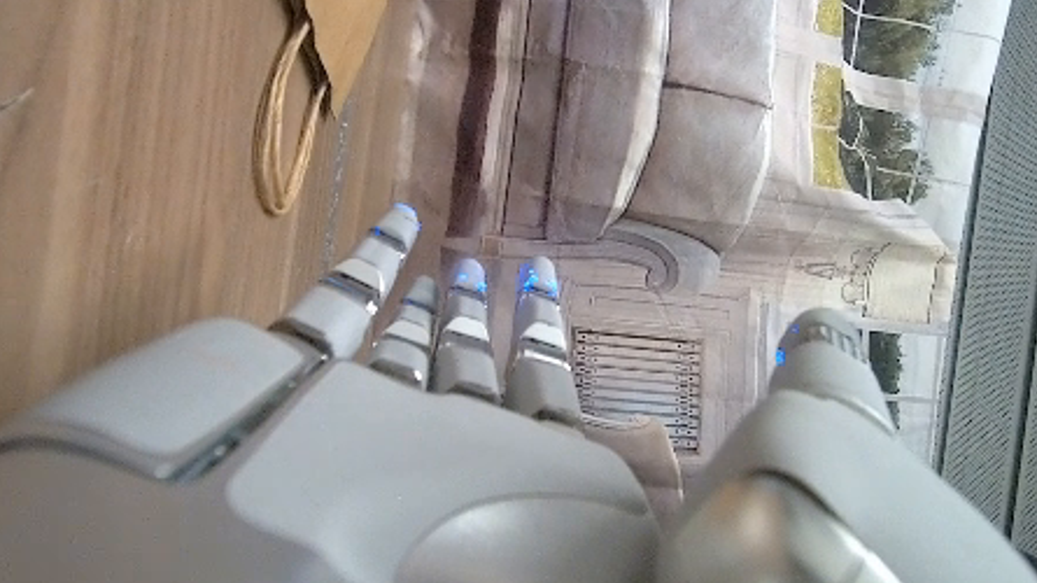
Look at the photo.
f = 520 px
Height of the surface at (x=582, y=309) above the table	25.7 cm.
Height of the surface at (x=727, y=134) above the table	38.3 cm.
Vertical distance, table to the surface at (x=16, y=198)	0.0 cm.
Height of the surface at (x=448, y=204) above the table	6.9 cm.
